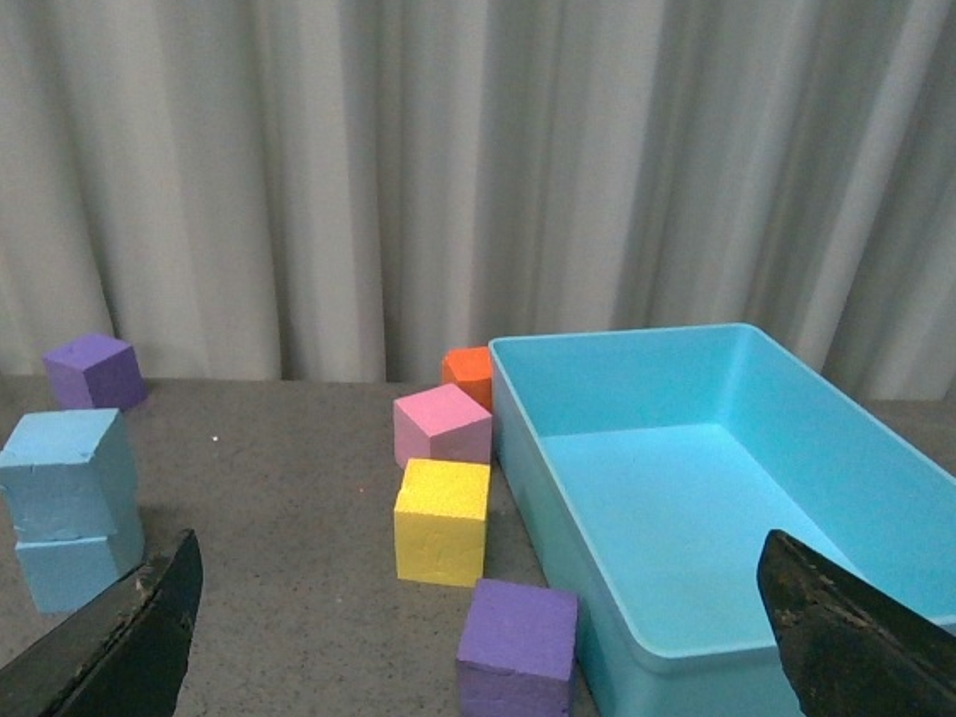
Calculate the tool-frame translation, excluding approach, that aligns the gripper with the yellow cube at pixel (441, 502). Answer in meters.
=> 0.011 m right and 0.215 m down
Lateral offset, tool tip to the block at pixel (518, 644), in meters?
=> 0.048 m right
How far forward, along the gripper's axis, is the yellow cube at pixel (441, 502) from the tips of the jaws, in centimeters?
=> 27.6 cm
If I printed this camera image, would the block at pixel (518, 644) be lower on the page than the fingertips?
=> yes
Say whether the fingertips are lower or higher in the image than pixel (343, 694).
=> higher
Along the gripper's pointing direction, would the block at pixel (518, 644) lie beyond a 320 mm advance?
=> no
